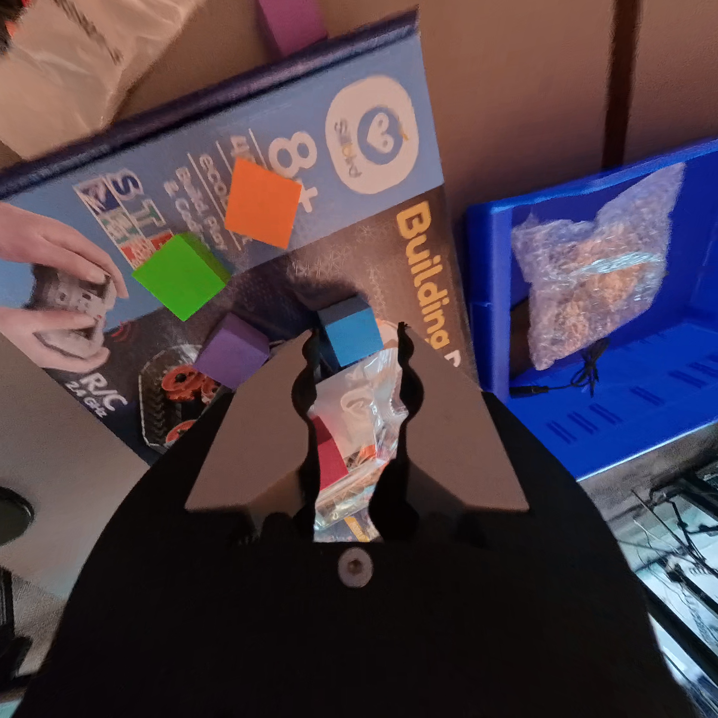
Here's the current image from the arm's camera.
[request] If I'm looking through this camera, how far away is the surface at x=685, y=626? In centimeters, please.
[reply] 75.8 centimeters.
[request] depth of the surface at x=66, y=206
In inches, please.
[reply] 4.9 inches.
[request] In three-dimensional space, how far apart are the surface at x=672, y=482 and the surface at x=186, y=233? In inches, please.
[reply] 124.0 inches.
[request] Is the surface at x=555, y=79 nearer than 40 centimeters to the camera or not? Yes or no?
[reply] Yes.
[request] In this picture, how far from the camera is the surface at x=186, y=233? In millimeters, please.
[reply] 128 millimeters.
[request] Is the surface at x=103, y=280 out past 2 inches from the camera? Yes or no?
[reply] Yes.
